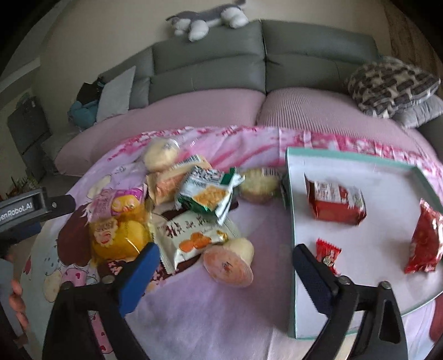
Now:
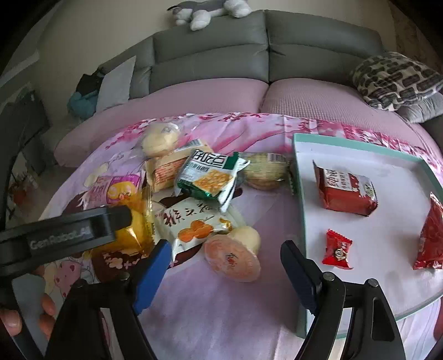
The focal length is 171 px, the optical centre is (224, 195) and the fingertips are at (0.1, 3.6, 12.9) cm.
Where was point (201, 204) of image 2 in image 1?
[199, 217]
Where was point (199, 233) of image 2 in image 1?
[198, 243]
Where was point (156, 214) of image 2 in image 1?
[158, 226]
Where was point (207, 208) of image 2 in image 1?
[205, 221]
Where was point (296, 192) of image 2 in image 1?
[287, 205]
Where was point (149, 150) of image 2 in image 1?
[151, 165]
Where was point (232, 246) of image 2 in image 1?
[227, 255]
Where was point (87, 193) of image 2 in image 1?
[91, 204]
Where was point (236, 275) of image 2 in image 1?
[231, 282]
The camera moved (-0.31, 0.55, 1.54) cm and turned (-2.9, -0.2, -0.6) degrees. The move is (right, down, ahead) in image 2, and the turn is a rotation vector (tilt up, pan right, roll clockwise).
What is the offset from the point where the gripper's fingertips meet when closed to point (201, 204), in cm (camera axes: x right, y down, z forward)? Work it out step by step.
Match in image 1: (199, 217)
Lens distortion: small
Without the rotation = (199, 217) rotated by (2.9, 0.2, 0.6) degrees = (200, 208)
Parallax in y = 208 - 204 = 4 px, too small to triangulate
Depth by eye ≈ 17.2 cm
Right of the camera = (x - centre x) × depth / focal length = (201 - 224) × 17.2 / 171 = -2.3 cm
Down from the camera = (y - centre y) × depth / focal length = (204 - 195) × 17.2 / 171 = 0.9 cm
Offset = (right, down, depth) - fingertips = (-2.3, 0.9, 17.2) - (0.1, 3.6, 12.9) = (-2.4, -2.7, 4.3) cm
Between the fingers? no
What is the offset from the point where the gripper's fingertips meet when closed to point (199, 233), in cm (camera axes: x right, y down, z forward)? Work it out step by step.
Match in image 1: (198, 243)
Lens distortion: small
Without the rotation = (198, 243) rotated by (2.9, 0.2, 0.6) degrees = (198, 233)
Parallax in x = 198 - 199 = -1 px, too small to triangulate
Depth by eye ≈ 14.5 cm
Right of the camera = (x - centre x) × depth / focal length = (199 - 224) × 14.5 / 171 = -2.1 cm
Down from the camera = (y - centre y) × depth / focal length = (233 - 195) × 14.5 / 171 = 3.2 cm
Offset = (right, down, depth) - fingertips = (-2.1, 3.2, 14.5) - (0.1, 3.6, 12.9) = (-2.2, -0.4, 1.6) cm
Between the fingers? no
